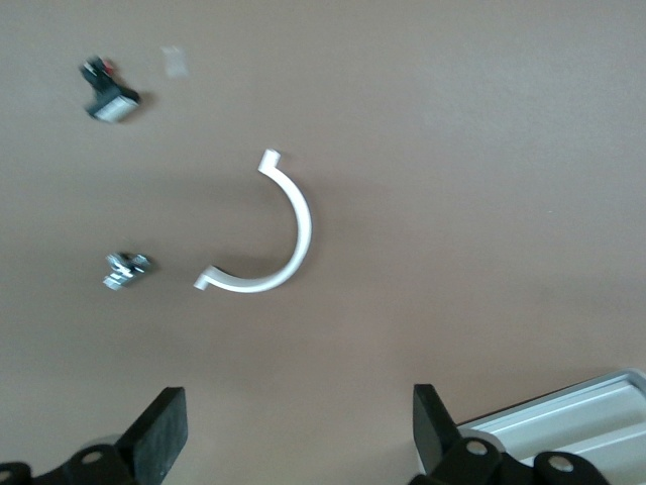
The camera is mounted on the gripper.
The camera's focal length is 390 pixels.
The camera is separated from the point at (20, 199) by 504 mm.
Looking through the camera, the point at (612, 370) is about 473 mm away.
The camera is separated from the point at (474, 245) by 452 mm.
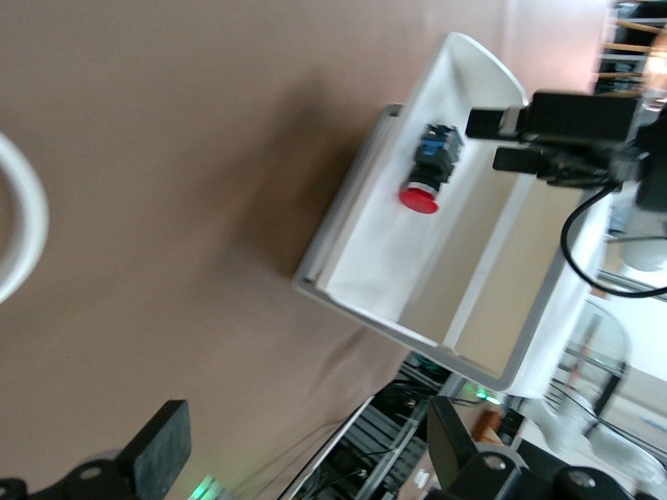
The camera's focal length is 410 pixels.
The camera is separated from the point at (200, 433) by 509 mm.
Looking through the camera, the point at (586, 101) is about 299 mm away.
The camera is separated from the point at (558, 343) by 483 mm.
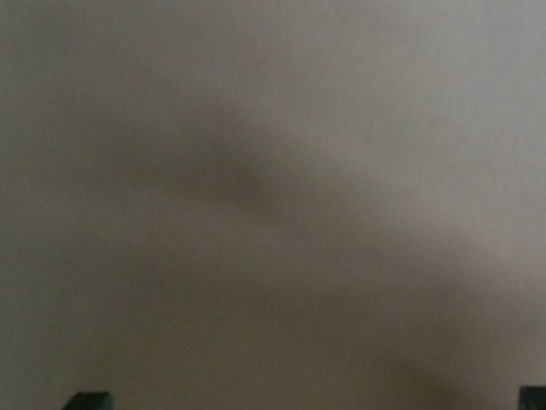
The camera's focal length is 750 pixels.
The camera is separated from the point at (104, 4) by 252 mm.
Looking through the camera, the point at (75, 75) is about 262 mm away.
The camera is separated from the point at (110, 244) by 283 mm.
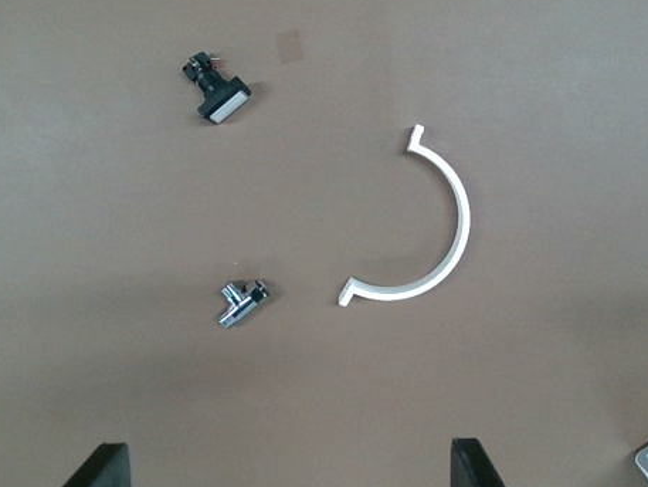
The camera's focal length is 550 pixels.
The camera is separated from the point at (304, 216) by 567 mm.
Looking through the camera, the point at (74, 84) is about 556 mm away.
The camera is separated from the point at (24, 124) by 564 mm.
